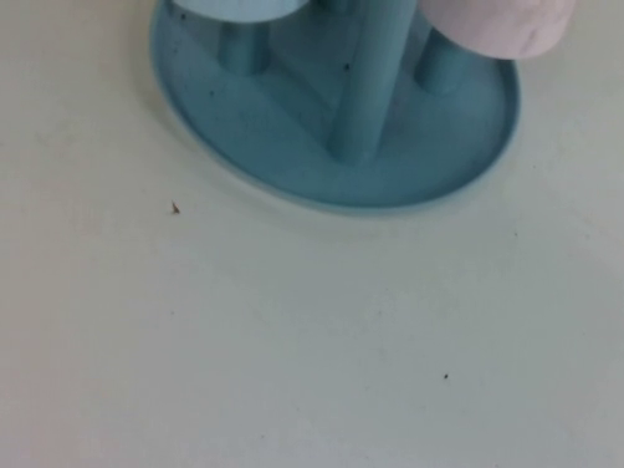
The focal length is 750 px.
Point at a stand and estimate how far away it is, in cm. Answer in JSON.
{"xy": [312, 168], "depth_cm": 35.8}
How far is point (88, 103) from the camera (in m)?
0.345
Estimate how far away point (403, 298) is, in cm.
34.3
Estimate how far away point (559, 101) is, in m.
0.426
